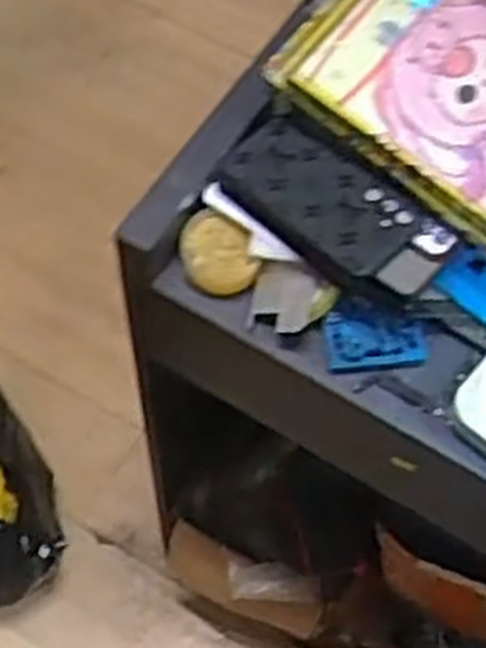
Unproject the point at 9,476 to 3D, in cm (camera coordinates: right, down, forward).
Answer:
(-32.3, 21.0, 144.2)

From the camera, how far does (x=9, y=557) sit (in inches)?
55.71

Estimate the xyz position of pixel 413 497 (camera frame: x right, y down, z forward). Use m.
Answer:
(0.149, 0.151, 0.914)

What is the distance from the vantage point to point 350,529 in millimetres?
1293

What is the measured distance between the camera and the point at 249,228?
0.870 meters

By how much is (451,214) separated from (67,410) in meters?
1.001

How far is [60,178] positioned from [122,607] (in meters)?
0.803

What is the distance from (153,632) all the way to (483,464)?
814 mm

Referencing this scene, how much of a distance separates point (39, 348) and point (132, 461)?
0.830 ft

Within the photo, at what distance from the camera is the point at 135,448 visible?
168.8 cm

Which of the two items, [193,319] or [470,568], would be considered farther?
[470,568]

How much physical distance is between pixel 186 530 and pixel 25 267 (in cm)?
66.6

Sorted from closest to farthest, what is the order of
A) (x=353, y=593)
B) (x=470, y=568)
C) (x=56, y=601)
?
1. (x=470, y=568)
2. (x=353, y=593)
3. (x=56, y=601)

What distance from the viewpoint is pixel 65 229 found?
6.273 feet

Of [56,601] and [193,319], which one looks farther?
[56,601]

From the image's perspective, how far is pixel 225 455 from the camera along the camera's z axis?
1385mm

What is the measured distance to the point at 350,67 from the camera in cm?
84.1

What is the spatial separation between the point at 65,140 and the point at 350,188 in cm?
120.5

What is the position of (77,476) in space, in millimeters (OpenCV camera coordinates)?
(-256, 235, 1615)

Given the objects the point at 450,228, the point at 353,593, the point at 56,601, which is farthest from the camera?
the point at 56,601

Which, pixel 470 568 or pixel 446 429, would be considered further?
pixel 470 568

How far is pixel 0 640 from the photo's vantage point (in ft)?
4.824

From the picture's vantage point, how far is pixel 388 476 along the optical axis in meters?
0.913
